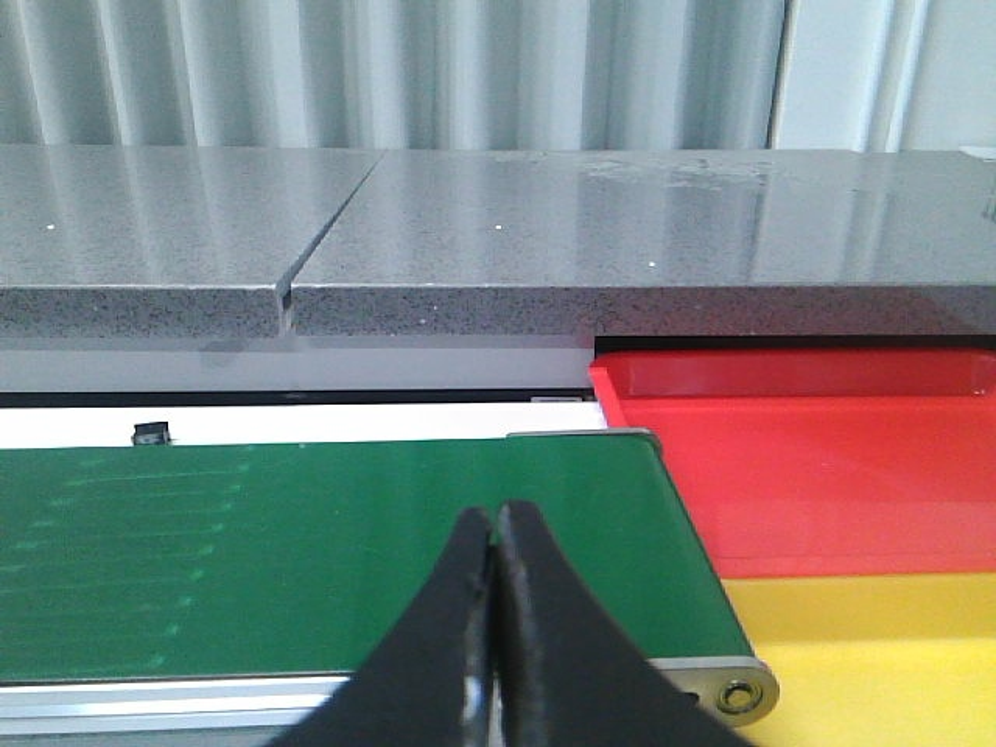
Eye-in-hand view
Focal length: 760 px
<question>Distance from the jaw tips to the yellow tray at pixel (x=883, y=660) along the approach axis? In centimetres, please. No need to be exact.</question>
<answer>Counting only the direction the gripper points, the yellow tray at pixel (x=883, y=660) is ahead of the jaw tips by 18 centimetres.</answer>
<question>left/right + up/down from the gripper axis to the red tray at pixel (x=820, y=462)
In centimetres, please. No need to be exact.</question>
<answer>The alignment correction needed for the red tray at pixel (x=820, y=462) in the gripper's frame is 20 centimetres right and 17 centimetres down.</answer>
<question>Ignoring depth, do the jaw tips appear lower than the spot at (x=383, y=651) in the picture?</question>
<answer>No.</answer>
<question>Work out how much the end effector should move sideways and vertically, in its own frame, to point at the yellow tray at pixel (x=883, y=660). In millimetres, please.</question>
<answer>The in-plane displacement from the gripper axis to the yellow tray at pixel (x=883, y=660) amounts to 169 millimetres right and 176 millimetres down.</answer>
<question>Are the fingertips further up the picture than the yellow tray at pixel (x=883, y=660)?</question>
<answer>Yes.</answer>
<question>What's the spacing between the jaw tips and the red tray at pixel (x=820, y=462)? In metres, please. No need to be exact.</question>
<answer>The straight-line distance between the gripper tips and the red tray at pixel (x=820, y=462) is 0.43 metres.</answer>
